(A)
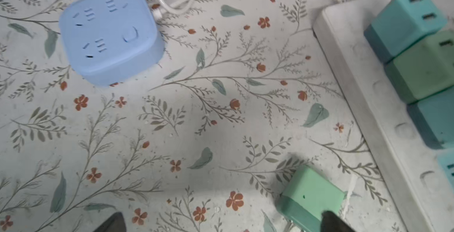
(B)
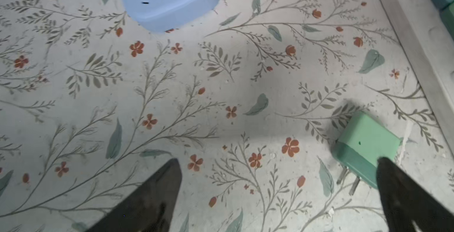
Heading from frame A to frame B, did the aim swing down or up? down
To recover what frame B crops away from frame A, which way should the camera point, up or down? up
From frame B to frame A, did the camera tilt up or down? up
